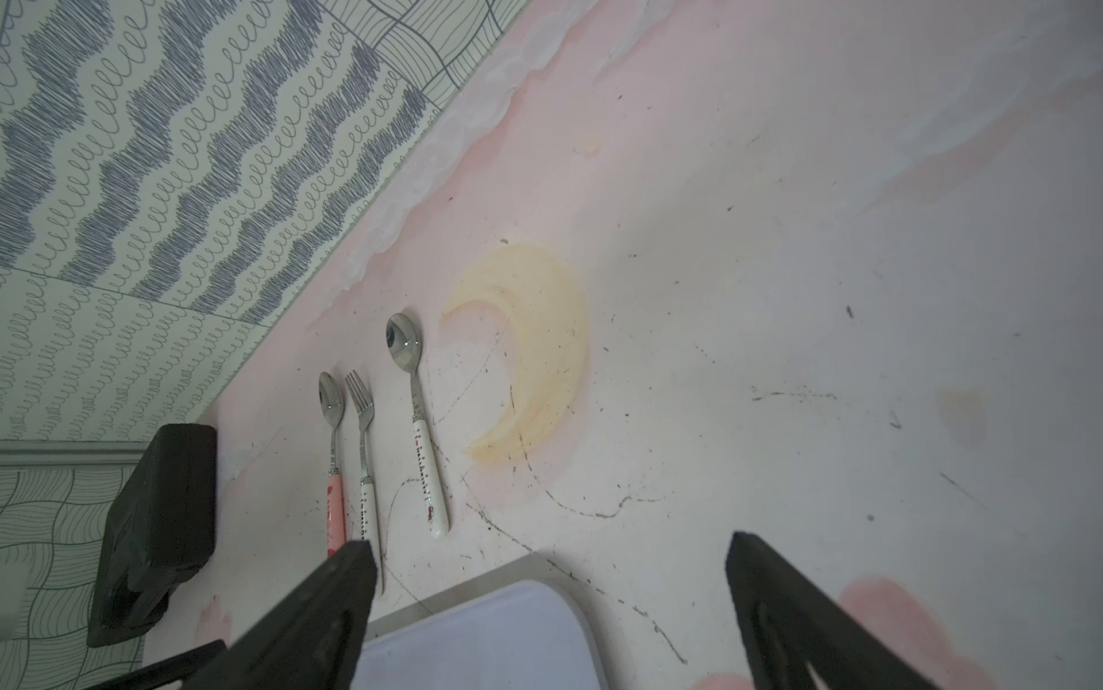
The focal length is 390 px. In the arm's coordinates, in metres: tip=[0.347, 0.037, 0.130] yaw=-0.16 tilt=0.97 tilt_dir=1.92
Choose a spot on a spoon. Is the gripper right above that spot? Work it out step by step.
Spoon: at (404, 341)
Going straight down, the gripper lands at: (690, 524)
Error right in the image ≈ -0.222 m
Error up in the image ≈ 0.124 m
Image right, in the arm's axes = (cos(yaw), sin(yaw)) = (cos(-0.16), sin(-0.16)) = (0.987, -0.159)
Image up, in the arm's axes = (-sin(yaw), cos(yaw)) = (0.159, 0.987)
Move = error right × image right + error up × image up = -0.222 × (0.987, -0.159) + 0.124 × (0.159, 0.987) = (-0.199, 0.158) m
New position = tip + move = (0.347, 0.037) + (-0.199, 0.158) = (0.148, 0.195) m
Distance to move = √((-0.199)² + 0.158²) = 0.254 m
Lined up (within 0.02 m)? 0.254 ≥ 0.02, so no
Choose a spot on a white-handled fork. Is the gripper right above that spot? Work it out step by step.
White-handled fork: at (365, 408)
Going straight down, the gripper lands at: (690, 524)
Error right in the image ≈ -0.292 m
Error up in the image ≈ 0.079 m
Image right, in the arm's axes = (cos(yaw), sin(yaw)) = (cos(-0.16), sin(-0.16)) = (0.987, -0.159)
Image up, in the arm's axes = (-sin(yaw), cos(yaw)) = (0.159, 0.987)
Move = error right × image right + error up × image up = -0.292 × (0.987, -0.159) + 0.079 × (0.159, 0.987) = (-0.276, 0.124) m
New position = tip + move = (0.347, 0.037) + (-0.276, 0.124) = (0.071, 0.161) m
Distance to move = √((-0.276)² + 0.124²) = 0.303 m
Lined up (within 0.02 m)? 0.303 ≥ 0.02, so no
